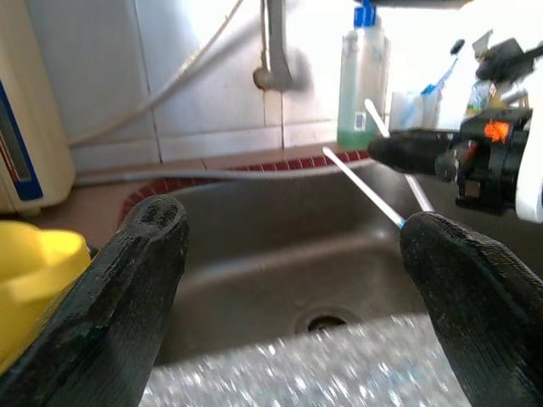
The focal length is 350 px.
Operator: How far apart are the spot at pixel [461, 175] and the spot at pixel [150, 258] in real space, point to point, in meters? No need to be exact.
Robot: 0.19
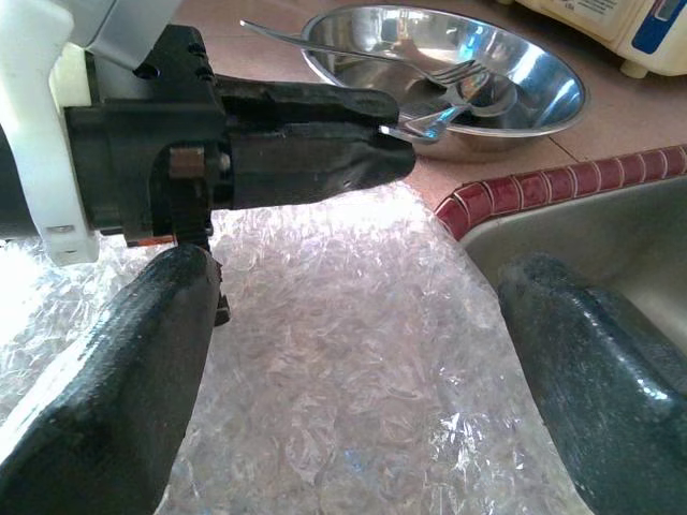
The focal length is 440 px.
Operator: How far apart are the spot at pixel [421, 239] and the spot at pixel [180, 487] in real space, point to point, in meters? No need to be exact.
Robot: 0.12
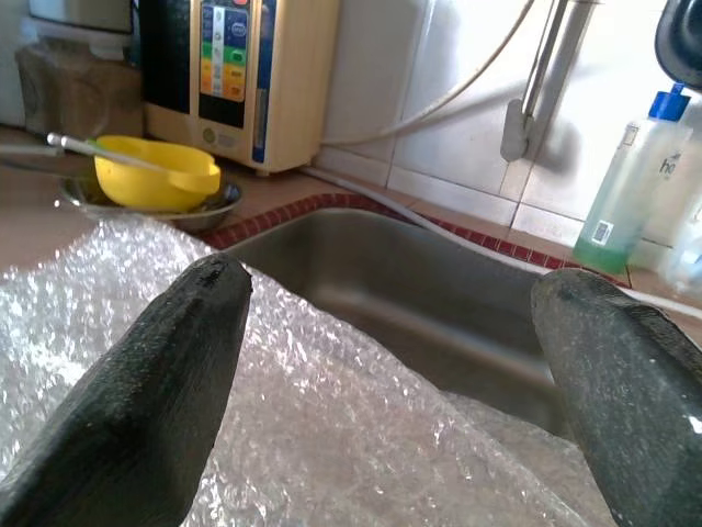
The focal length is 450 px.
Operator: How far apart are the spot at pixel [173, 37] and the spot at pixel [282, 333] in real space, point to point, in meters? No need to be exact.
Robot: 0.49
